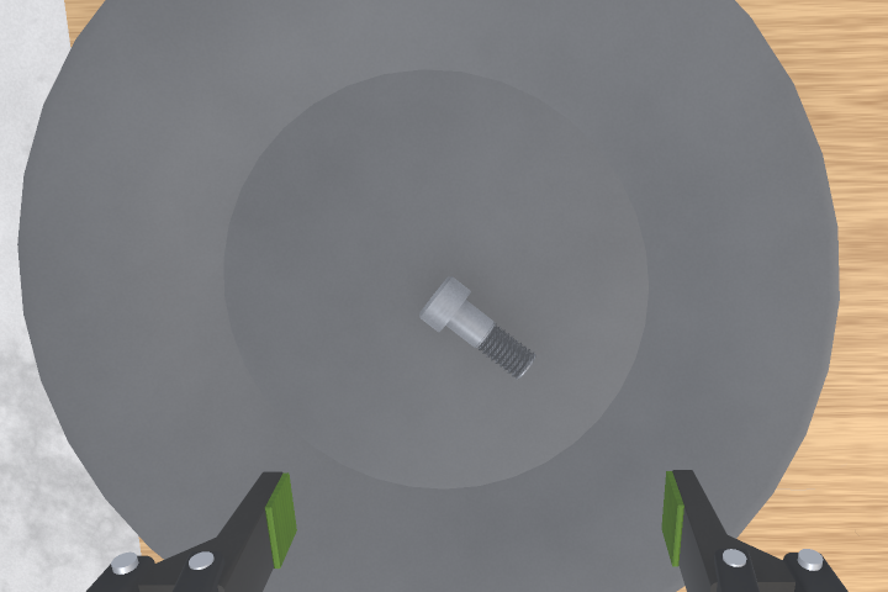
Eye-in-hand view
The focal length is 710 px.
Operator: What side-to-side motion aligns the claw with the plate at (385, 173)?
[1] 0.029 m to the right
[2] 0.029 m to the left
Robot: [2] 0.029 m to the left
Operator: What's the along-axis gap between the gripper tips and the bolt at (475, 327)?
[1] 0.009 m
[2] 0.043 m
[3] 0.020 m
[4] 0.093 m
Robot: [2] 0.043 m
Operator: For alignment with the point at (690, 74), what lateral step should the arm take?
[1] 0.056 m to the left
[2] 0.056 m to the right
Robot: [2] 0.056 m to the right
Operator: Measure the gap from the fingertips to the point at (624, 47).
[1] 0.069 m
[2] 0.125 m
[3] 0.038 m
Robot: [2] 0.125 m
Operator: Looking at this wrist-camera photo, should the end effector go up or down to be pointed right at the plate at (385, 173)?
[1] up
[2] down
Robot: [1] up
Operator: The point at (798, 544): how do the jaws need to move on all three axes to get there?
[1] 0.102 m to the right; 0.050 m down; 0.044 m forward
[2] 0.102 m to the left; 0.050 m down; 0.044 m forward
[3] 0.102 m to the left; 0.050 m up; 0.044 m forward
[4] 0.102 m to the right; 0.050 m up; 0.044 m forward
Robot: [1] 0.102 m to the right; 0.050 m down; 0.044 m forward
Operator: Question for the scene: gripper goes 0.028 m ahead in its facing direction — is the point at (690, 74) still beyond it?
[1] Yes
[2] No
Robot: [1] Yes
